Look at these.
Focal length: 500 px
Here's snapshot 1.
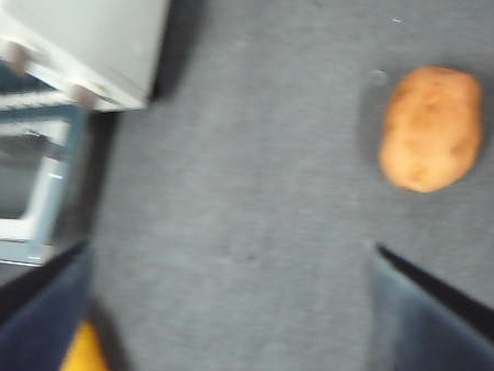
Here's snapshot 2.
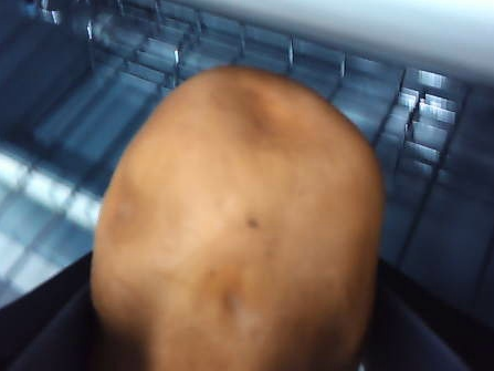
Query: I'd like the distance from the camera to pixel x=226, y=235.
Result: 8.4 cm
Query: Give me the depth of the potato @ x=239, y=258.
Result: 8.4 cm
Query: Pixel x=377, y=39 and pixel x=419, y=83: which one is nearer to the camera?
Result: pixel x=377, y=39
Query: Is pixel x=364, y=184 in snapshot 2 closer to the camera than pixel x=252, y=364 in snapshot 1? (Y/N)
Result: Y
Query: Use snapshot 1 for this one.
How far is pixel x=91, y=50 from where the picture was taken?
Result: 40.7 cm
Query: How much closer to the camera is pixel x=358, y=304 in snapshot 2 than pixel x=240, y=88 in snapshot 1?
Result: 37.9 cm
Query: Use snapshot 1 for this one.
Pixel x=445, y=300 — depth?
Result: 10.1 cm
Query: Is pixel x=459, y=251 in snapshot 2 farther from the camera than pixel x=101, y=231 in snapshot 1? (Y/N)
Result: N
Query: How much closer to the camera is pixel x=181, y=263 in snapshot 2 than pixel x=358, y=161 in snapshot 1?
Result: 32.2 cm
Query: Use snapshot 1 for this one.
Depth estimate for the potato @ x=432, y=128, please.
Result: 33.4 cm
